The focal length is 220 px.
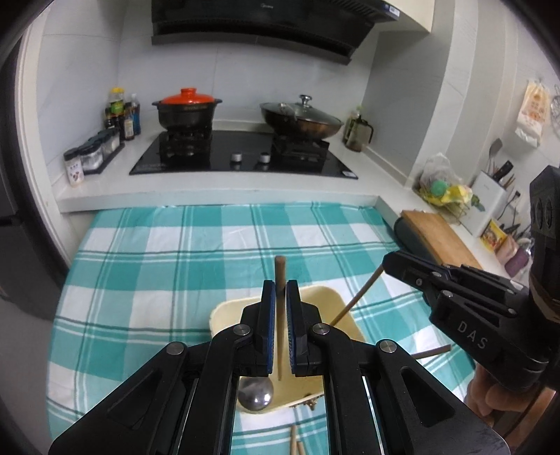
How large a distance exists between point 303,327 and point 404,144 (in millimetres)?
935

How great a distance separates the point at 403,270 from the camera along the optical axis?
13.2cm

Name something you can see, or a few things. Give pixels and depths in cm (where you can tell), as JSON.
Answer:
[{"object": "metal spoon bowl", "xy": [256, 394], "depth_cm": 15.3}, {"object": "dark chopstick", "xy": [279, 277]}, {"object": "checked cloth", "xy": [168, 252], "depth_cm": 40.2}, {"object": "cream holder", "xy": [324, 299], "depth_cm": 26.0}]

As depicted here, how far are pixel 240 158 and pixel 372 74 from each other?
34.42 inches

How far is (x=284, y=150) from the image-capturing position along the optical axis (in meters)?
0.74

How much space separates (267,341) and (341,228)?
1.714 ft

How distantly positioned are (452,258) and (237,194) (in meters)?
0.59

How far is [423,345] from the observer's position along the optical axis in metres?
0.32

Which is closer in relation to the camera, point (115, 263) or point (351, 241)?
point (115, 263)

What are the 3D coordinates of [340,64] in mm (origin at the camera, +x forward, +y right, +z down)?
(801, 308, -828)

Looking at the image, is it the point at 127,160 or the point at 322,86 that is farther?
the point at 322,86

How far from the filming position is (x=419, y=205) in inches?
26.40

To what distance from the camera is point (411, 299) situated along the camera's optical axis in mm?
411

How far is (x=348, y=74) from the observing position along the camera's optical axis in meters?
0.84

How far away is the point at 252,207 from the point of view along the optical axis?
55.5 centimetres

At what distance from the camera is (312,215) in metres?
0.58

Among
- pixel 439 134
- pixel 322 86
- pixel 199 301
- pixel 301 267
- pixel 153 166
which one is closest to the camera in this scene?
pixel 199 301

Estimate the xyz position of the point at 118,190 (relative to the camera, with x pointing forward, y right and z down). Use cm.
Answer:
(44.0, -41.1, -10.6)
